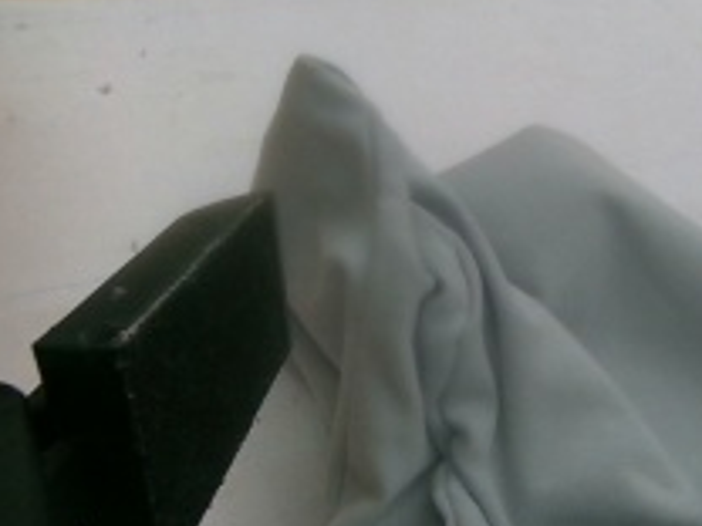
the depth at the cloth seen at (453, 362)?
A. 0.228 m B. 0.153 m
B
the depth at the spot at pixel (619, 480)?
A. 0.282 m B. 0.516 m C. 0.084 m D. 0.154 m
D
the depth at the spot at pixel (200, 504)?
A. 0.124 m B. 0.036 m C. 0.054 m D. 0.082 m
D
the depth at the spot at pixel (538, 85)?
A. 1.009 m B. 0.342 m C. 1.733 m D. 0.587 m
B
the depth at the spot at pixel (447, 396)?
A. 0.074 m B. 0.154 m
B
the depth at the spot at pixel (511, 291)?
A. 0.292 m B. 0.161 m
B
